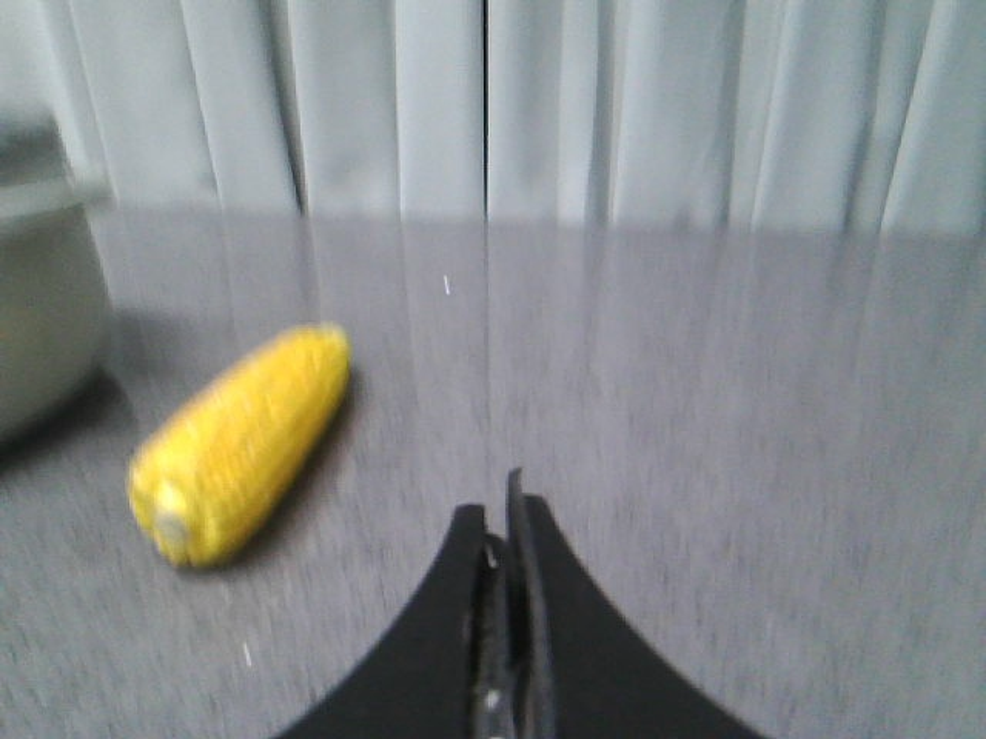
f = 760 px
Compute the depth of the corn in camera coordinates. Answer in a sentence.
The distance from the camera to the corn is 292 mm.
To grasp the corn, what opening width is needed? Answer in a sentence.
The real width of the corn is roughly 55 mm.
